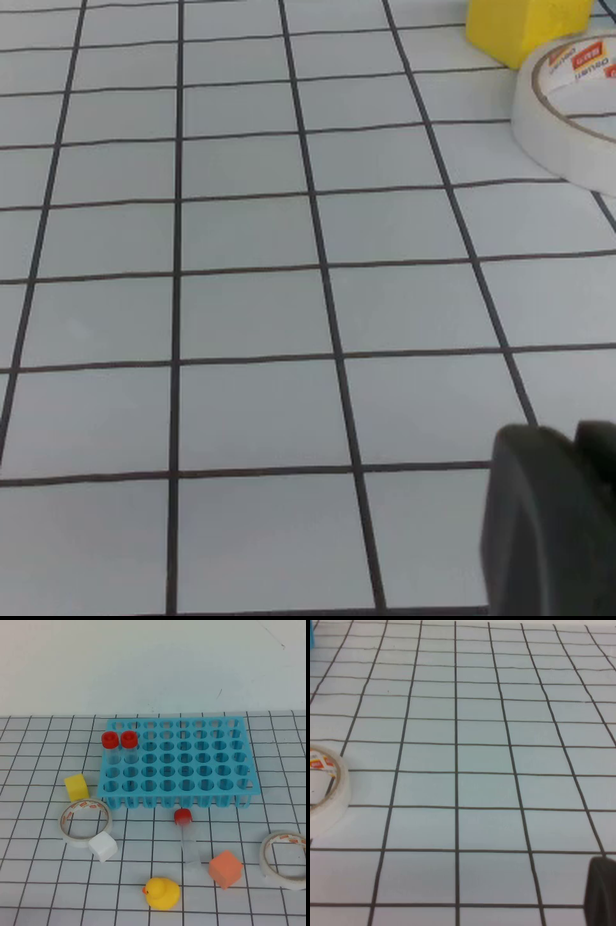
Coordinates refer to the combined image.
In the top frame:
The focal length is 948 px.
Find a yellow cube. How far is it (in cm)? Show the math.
Location: (532, 3)
Edge pixels: (470, 0), (589, 16)
Size in the image = √((589 − 470)² + (16 − 0)²) = 120 px
Real size ≈ 5.1 cm
Distance = focal length × real size / size in the image = 948 × 5.1 / 120 = 40.3 cm
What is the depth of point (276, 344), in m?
0.304
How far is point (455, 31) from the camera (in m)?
0.459
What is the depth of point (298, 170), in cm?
37.7
